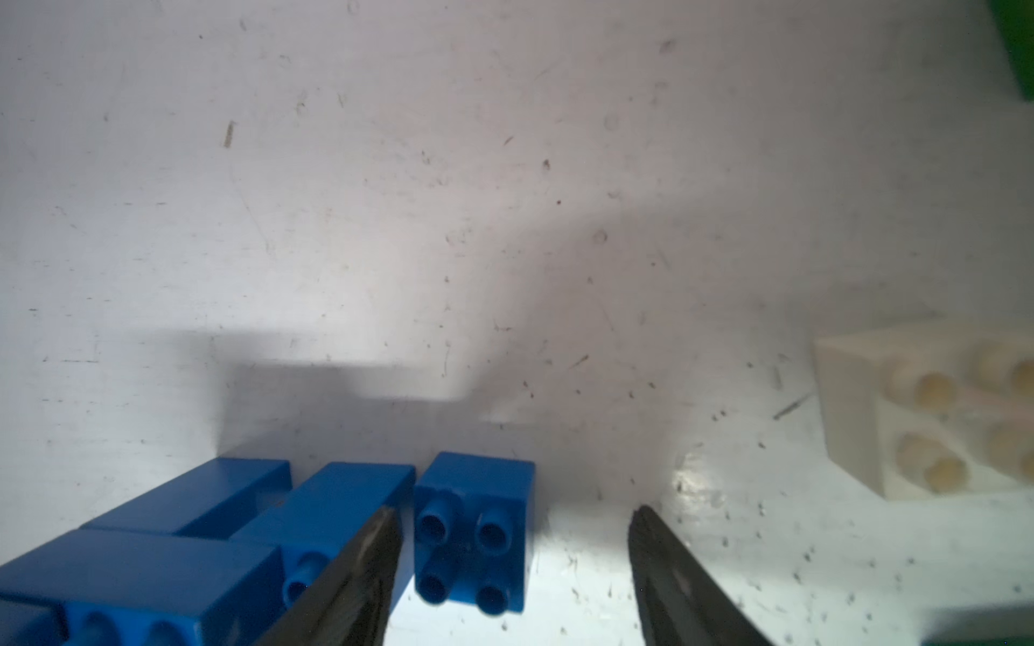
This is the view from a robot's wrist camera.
The true width of the blue brick at (x=472, y=494) is 3.1 cm.
